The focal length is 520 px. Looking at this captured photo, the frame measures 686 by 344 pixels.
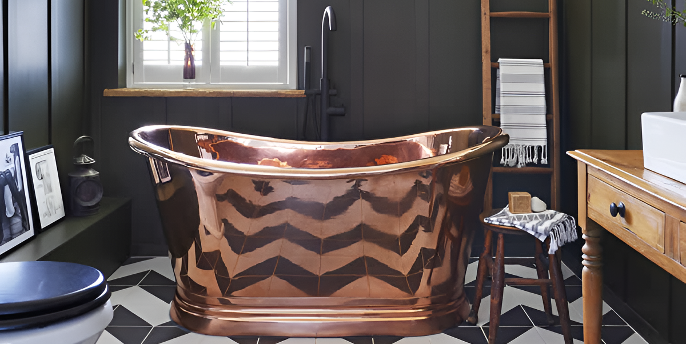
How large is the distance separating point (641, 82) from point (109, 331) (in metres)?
2.34

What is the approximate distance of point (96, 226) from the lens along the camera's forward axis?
2.56 meters

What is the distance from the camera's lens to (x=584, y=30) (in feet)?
8.80

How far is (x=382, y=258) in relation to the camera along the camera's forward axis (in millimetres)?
2012

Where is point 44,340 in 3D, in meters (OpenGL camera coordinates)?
(-0.62, -0.35, -1.09)

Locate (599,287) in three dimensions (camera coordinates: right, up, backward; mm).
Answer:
(717, -323, -1458)

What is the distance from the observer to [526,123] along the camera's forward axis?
9.34 ft

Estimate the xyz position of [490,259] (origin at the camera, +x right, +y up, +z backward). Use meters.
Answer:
(0.59, -0.35, -2.09)

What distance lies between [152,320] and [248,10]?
1871mm

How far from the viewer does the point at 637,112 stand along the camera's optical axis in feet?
6.96

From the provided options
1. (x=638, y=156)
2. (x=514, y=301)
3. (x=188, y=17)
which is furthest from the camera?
(x=188, y=17)

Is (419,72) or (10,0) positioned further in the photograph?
(419,72)

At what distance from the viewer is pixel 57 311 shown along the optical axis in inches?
43.9

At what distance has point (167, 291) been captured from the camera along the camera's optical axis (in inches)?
99.1

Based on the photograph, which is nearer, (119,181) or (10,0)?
(10,0)

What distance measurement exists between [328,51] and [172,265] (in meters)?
1.52

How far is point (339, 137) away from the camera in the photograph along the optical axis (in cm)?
307

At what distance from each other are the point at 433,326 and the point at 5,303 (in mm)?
1492

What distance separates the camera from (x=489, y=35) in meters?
2.90

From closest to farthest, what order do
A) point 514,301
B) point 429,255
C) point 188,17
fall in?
point 429,255, point 514,301, point 188,17

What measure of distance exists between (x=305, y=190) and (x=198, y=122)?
135 cm

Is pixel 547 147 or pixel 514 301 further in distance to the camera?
pixel 547 147

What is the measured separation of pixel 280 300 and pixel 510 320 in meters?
0.97
